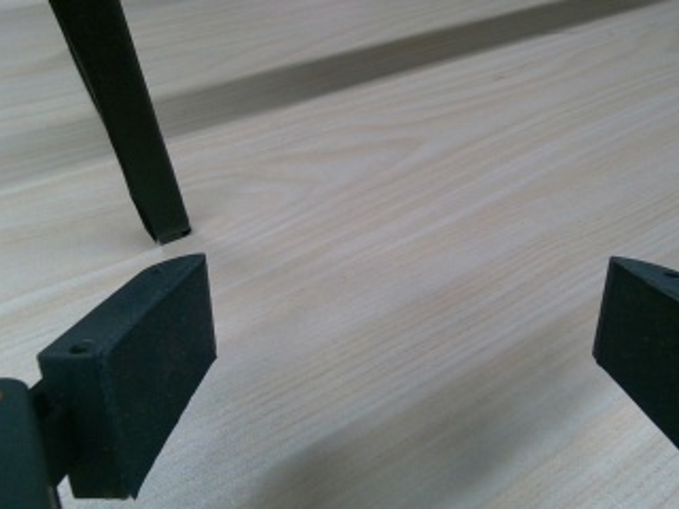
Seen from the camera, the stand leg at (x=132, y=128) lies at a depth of 4 in.
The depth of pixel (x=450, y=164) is 6 in.
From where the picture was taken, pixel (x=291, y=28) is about 10 in away.
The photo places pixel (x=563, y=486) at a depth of 3 in.
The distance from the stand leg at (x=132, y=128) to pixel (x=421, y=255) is 3 in.
